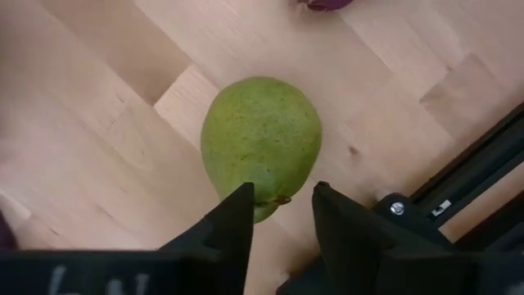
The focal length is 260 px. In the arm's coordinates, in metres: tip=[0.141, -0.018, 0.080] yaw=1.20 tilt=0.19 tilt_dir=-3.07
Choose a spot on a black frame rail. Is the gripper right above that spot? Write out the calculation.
Black frame rail: at (458, 171)
Where the gripper would land: (287, 187)
Error right in the image ~ 0.121 m
Error up in the image ~ -0.012 m (as if seen from straight overhead; perspective puts the point's pixel above the landing spot)
Image right, in the arm's axes = (cos(yaw), sin(yaw)) = (cos(1.20), sin(1.20)) = (0.362, 0.932)
Image up, in the arm's axes = (-sin(yaw), cos(yaw)) = (-0.932, 0.362)
Move = error right * image right + error up * image up = 0.121 * (0.362, 0.932) + (-0.012) * (-0.932, 0.362) = (0.055, 0.108) m
Target = tip + move = (0.141, -0.018) + (0.055, 0.108) = (0.196, 0.090) m
Length of the move = sqrt(0.055**2 + 0.108**2) = 0.121 m
Lined up (within 0.02 m)? 0.121 >= 0.02, so no
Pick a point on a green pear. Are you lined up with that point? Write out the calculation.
Green pear: at (261, 143)
Where the gripper would land: (287, 187)
Error right in the image ~ -0.011 m
Error up in the image ~ 0.018 m
Image right, in the arm's axes = (cos(yaw), sin(yaw)) = (cos(1.20), sin(1.20)) = (0.362, 0.932)
Image up, in the arm's axes = (-sin(yaw), cos(yaw)) = (-0.932, 0.362)
Move = error right * image right + error up * image up = -0.011 * (0.362, 0.932) + 0.018 * (-0.932, 0.362) = (-0.021, -0.004) m
Target = tip + move = (0.141, -0.018) + (-0.021, -0.004) = (0.120, -0.022) m
Length of the move = sqrt((-0.021)**2 + (-0.004)**2) = 0.021 m
Lined up (within 0.02 m)? 0.021 >= 0.02, so no
